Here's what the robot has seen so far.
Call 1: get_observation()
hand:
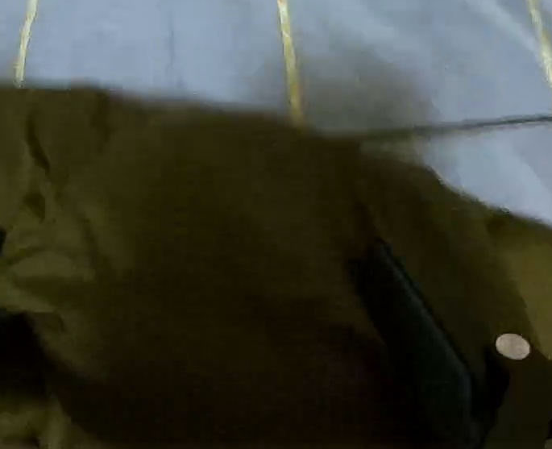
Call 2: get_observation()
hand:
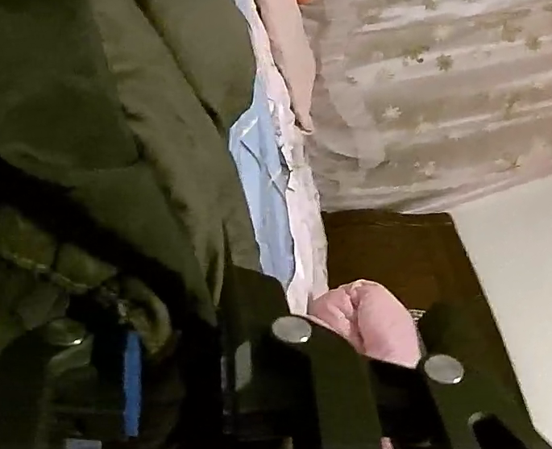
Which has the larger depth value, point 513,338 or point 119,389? Point 513,338.
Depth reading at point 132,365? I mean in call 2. 7.9 cm.
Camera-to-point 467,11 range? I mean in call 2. 164.0 cm.
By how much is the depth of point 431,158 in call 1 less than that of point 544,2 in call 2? 136.3 cm.
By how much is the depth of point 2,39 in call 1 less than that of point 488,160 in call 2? 172.1 cm.
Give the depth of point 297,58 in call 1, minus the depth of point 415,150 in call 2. -169.4 cm.
